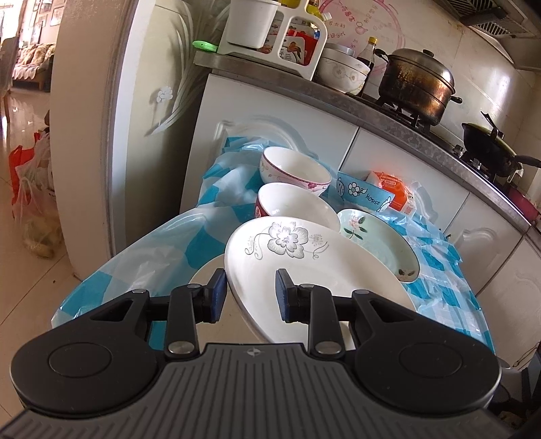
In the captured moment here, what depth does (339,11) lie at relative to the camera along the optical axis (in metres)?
0.76

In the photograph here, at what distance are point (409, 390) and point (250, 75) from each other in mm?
606

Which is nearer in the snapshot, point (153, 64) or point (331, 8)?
point (153, 64)

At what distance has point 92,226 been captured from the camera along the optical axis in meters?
0.54

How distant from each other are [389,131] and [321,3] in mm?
742

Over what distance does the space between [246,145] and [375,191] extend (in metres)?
0.31

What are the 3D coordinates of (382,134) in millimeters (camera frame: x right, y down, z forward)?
(301, -190, 531)

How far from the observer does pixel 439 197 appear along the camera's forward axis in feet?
1.87

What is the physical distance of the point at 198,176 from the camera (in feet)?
2.32

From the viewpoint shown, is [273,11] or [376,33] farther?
[376,33]

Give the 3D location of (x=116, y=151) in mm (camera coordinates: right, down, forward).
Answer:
(-277, -122, 431)

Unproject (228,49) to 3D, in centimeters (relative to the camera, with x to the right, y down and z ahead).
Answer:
(-6.8, -38.8, 50.5)

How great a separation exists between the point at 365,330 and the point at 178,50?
670mm

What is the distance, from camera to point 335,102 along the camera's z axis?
509 mm

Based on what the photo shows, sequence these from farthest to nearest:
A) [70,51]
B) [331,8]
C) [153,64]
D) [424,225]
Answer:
[331,8]
[424,225]
[153,64]
[70,51]

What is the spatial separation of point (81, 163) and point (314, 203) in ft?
1.61

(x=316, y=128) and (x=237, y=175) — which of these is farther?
(x=316, y=128)

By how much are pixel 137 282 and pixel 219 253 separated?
10.4 centimetres

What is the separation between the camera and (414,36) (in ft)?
2.37

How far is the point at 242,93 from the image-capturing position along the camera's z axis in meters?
0.56

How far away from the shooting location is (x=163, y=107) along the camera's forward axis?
0.59 m

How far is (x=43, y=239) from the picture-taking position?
71.7cm

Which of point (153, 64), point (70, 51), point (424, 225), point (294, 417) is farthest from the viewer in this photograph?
point (424, 225)
